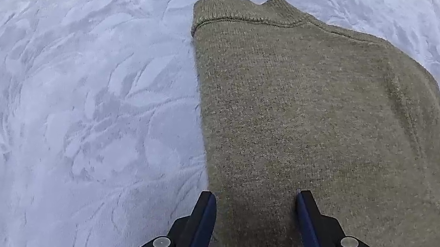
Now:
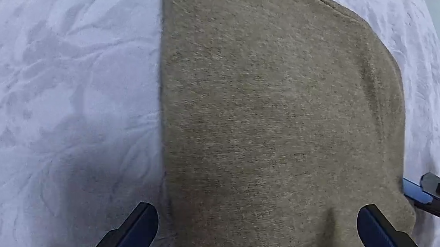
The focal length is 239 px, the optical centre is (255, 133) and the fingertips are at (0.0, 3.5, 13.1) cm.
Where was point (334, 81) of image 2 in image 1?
[355, 107]
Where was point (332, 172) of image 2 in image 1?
[357, 193]
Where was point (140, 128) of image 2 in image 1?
[192, 168]
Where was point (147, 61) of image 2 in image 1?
[193, 114]
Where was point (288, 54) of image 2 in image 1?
[300, 92]
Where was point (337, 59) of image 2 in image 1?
[357, 86]
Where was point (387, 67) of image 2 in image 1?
[415, 81]
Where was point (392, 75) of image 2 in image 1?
[423, 88]
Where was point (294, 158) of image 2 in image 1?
[309, 183]
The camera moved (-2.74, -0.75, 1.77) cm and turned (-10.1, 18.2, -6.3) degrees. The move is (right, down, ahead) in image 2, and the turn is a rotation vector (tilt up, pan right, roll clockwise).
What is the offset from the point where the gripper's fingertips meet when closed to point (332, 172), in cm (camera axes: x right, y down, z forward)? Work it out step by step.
Same point in image 1: (357, 193)
Lens distortion: too large to triangulate
Depth by eye: about 13.5 cm
Right of the camera: about 4.5 cm
Down from the camera: about 2.3 cm
From the fingertips = (right, down, depth) - fingertips = (4.5, 2.3, 13.5) - (0.0, 3.5, 13.1) = (4.5, -1.2, 0.4) cm
Between the fingers? maybe
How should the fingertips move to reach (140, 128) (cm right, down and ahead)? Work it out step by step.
Same point in image 1: (192, 168)
Lens distortion: too large to triangulate
Depth by eye: about 11.2 cm
Right of the camera: about -5.9 cm
Down from the camera: about -0.3 cm
From the fingertips = (right, down, depth) - fingertips = (-5.9, -0.3, 11.2) - (0.0, 3.5, 13.1) = (-5.9, -3.8, -1.9) cm
Between the fingers? no
